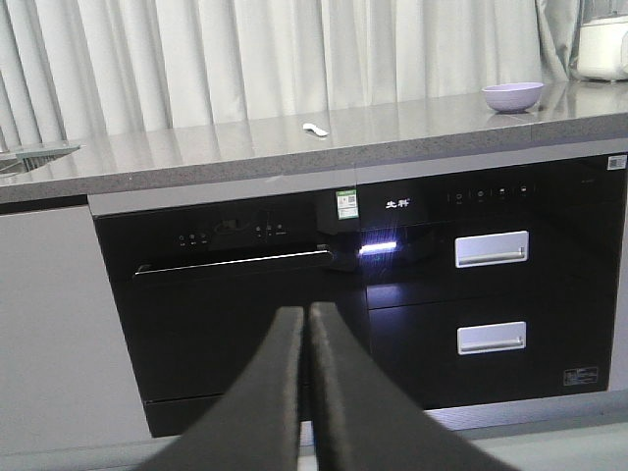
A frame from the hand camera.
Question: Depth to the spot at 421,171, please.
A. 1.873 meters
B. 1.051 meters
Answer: B. 1.051 meters

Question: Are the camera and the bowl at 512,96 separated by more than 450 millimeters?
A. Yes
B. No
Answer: A. Yes

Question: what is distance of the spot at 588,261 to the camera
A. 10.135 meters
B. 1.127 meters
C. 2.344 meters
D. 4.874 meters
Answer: B. 1.127 meters

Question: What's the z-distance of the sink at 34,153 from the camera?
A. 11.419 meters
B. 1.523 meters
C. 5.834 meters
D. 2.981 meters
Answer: B. 1.523 meters

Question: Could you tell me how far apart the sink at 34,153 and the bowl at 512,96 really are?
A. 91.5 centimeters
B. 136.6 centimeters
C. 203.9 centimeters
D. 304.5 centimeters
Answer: B. 136.6 centimeters

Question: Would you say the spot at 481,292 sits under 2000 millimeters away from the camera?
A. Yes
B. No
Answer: A. Yes

